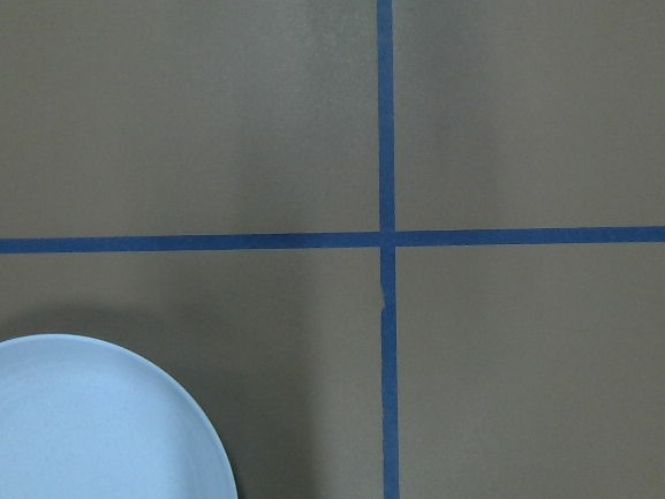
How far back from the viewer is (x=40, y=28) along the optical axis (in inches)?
14.55

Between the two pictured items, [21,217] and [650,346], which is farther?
[21,217]

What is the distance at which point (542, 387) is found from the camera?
34.2 cm

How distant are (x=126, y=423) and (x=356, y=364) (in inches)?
6.13

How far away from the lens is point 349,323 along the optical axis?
0.35 meters

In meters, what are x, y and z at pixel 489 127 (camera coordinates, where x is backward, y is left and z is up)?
(-0.352, -0.103, 0.081)

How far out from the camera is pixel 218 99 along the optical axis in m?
0.36

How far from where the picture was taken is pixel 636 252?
0.34m

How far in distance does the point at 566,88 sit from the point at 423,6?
10.9cm

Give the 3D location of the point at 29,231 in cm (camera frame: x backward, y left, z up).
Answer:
(-36.2, 20.6, 1.3)

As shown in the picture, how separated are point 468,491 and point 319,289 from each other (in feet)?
0.53

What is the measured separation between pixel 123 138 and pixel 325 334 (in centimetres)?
19.0

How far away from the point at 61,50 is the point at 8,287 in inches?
6.57

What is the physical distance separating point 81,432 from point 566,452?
31.5 centimetres

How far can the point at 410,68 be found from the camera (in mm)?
357

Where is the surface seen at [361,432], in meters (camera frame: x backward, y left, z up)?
(-0.345, -0.019, -0.119)

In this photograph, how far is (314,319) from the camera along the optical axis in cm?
35.0

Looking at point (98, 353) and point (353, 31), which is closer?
point (98, 353)

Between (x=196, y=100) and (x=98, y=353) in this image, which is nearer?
(x=98, y=353)

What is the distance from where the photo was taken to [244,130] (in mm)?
360

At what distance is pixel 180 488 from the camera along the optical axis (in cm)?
34.3
